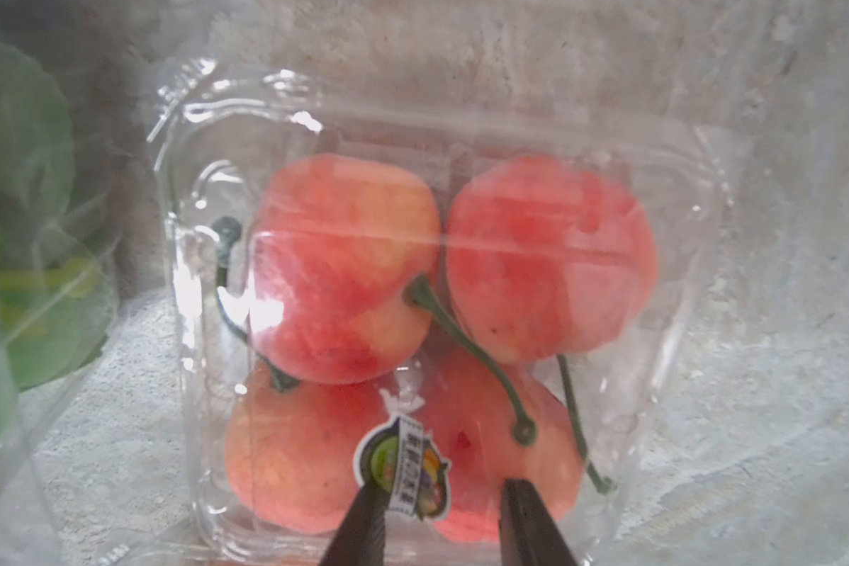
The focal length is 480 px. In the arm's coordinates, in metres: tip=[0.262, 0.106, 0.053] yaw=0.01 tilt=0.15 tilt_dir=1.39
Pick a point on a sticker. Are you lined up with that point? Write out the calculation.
Sticker: at (405, 467)
Spot straight below the gripper: (444, 486)
Offset right in the image ≈ -0.008 m
Offset up in the image ≈ 0.004 m
Image right, in the arm's axes = (cos(yaw), sin(yaw)) = (cos(0.01), sin(0.01)) = (1.000, 0.010)
Image up, in the arm's axes = (-sin(yaw), cos(yaw)) = (-0.010, 1.000)
Move = offset right × image right + offset up × image up = -0.008 × (1.000, 0.010) + 0.004 × (-0.010, 1.000) = (-0.008, 0.004) m
New position = tip + move = (0.262, 0.106) + (-0.008, 0.004) = (0.254, 0.110) m
Length of the move = √((-0.008)² + 0.004²) = 0.009 m
Lined up (within 0.02 m)? 0.009 < 0.02, so yes
